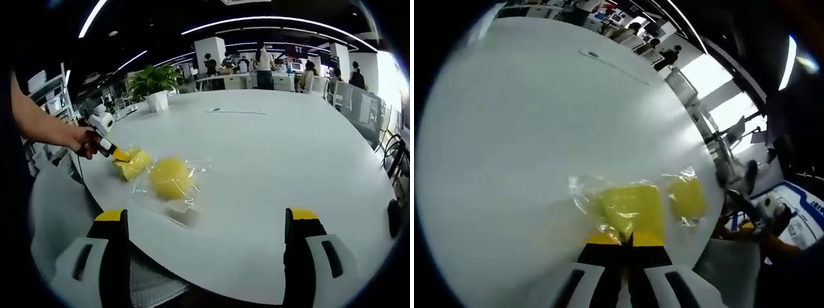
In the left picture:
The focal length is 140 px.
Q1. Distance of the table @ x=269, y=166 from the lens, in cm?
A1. Around 25.7 cm.

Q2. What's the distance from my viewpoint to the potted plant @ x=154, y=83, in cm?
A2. Around 72.4 cm.

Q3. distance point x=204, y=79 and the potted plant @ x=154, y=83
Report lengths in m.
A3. Around 2.886 m.

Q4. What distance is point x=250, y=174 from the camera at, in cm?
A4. Around 25.0 cm.

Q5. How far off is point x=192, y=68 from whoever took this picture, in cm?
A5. Around 497.9 cm.

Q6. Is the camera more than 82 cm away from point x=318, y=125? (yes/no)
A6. No.

